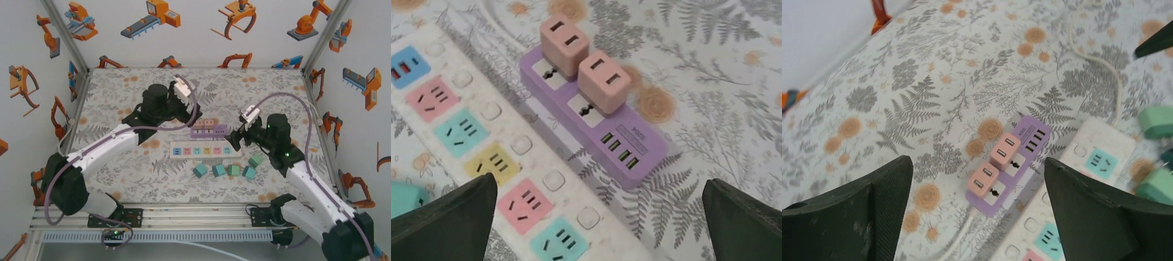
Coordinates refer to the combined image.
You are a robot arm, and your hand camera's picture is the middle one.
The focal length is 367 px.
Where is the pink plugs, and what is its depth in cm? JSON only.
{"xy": [583, 65], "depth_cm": 29.4}
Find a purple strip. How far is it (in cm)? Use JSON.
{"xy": [629, 149], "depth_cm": 32.1}
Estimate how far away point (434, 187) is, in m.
0.320
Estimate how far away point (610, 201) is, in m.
0.333
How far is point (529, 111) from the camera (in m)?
0.356
